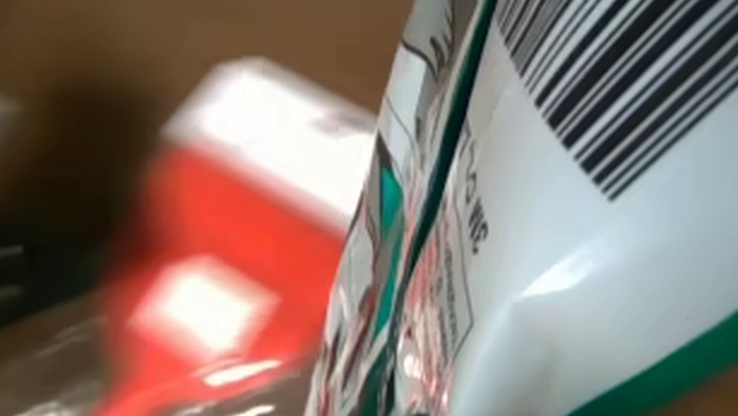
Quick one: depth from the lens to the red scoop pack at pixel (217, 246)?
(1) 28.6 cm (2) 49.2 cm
(2) 49.2 cm

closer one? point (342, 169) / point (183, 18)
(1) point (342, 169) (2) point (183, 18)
(1) point (342, 169)

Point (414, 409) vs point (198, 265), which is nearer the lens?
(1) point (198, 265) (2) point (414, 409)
(2) point (414, 409)

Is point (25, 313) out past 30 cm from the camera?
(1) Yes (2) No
(1) Yes

